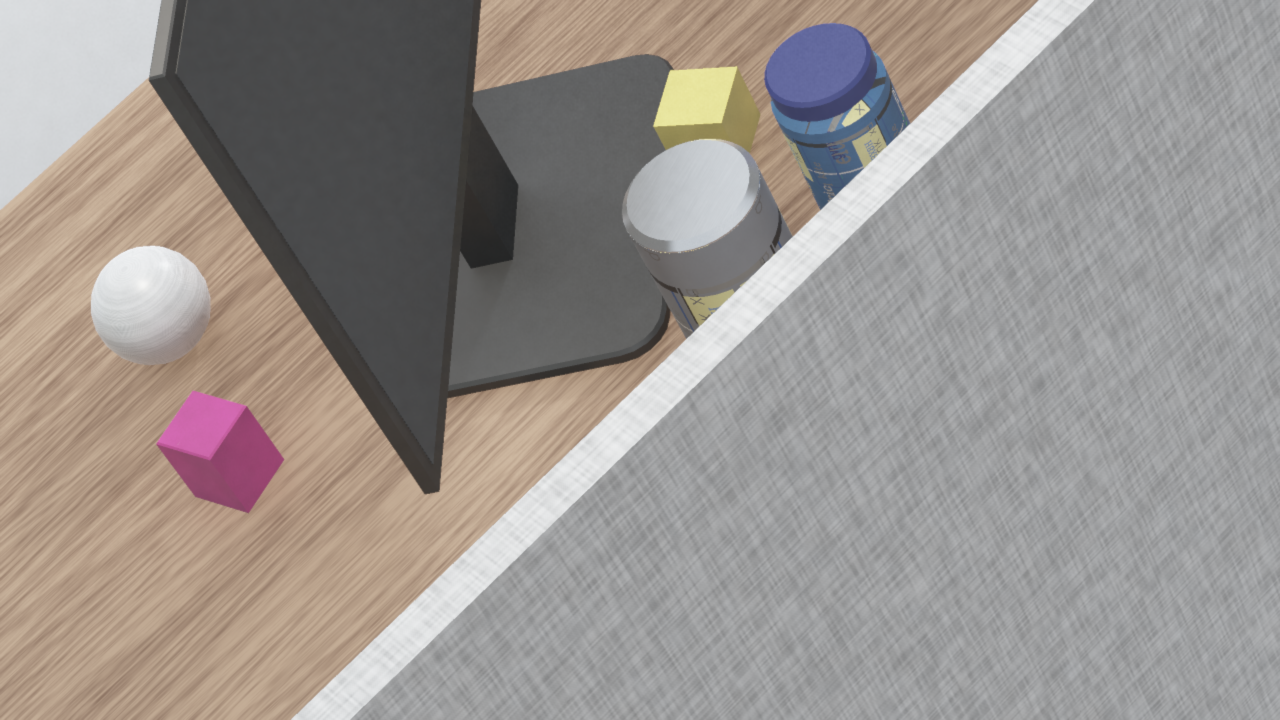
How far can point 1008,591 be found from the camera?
1.593 m

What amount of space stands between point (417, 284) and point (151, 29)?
2.329 feet

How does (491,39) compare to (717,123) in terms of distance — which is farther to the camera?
(491,39)

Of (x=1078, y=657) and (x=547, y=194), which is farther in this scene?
(x=547, y=194)

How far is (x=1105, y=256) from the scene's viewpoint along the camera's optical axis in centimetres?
153.2

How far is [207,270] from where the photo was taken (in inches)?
84.15

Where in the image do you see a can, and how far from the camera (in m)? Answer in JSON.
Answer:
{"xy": [702, 225], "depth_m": 1.866}

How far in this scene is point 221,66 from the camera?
1.670 meters

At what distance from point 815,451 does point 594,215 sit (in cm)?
59.4

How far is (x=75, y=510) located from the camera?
6.744 feet

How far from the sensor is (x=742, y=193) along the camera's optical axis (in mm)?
1870

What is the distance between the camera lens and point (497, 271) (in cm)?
204.1

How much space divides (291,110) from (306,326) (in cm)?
35.4

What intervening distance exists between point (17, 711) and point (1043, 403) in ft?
2.228

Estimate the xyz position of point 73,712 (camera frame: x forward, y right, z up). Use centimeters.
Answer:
(196.4, -29.9, -18.6)

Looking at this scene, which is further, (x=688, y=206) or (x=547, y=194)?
(x=547, y=194)

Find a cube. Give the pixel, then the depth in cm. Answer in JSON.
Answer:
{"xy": [707, 108], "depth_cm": 201.8}

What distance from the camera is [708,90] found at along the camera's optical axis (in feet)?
6.647

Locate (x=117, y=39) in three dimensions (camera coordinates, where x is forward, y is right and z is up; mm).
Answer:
(2494, -350, 215)
